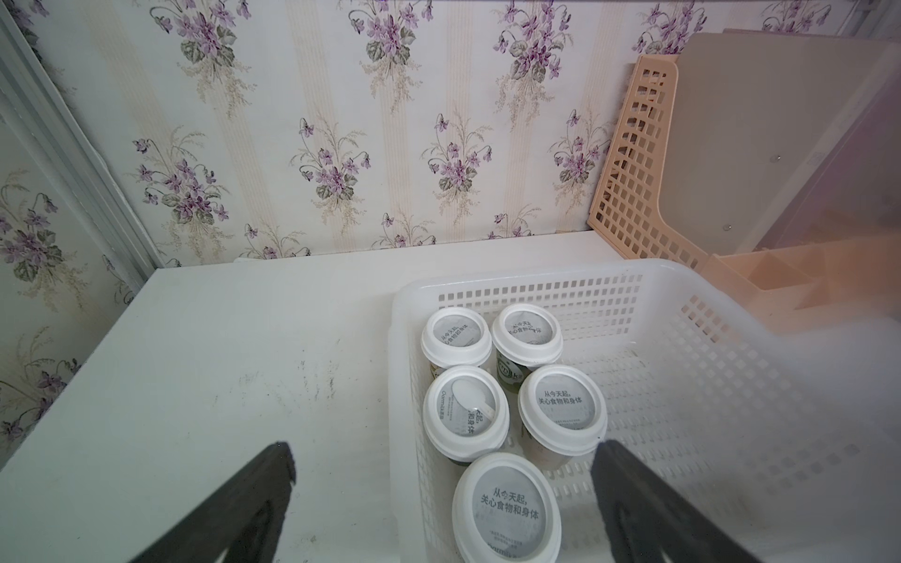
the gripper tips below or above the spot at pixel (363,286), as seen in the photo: Below.
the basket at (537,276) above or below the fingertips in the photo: Above.
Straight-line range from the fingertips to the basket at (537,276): 289 mm.
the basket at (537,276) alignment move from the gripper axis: Right 105 mm, down 73 mm.
